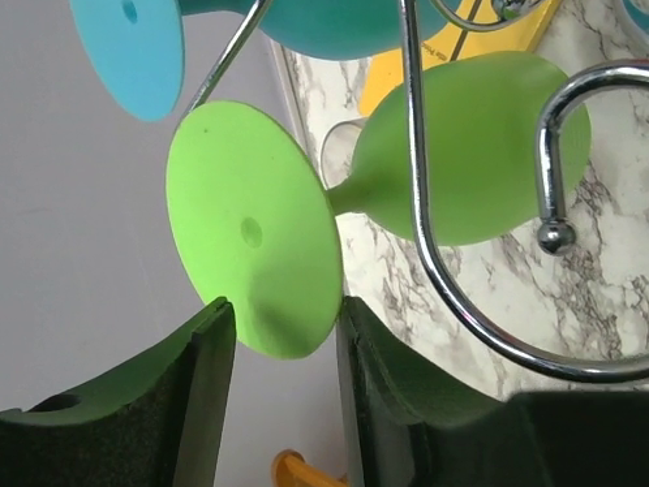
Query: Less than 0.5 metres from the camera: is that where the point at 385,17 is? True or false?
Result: True
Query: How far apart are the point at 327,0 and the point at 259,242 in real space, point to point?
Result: Roughly 0.124 metres
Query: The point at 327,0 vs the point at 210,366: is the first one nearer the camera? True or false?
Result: False
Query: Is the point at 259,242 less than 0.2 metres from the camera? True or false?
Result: True
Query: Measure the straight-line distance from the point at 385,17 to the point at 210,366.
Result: Roughly 0.183 metres
